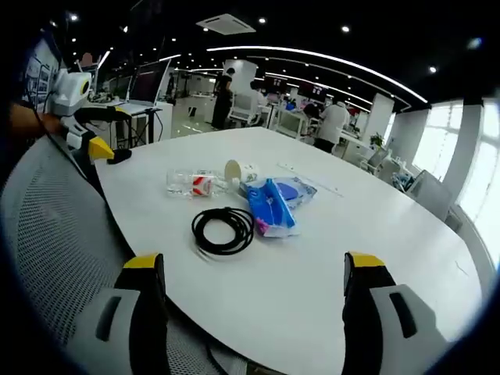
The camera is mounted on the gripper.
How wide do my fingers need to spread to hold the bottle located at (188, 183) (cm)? 5.8 centimeters.
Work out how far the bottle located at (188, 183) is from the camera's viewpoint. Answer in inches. 13.9 inches.
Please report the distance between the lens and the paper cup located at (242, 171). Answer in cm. 41.9 centimeters.
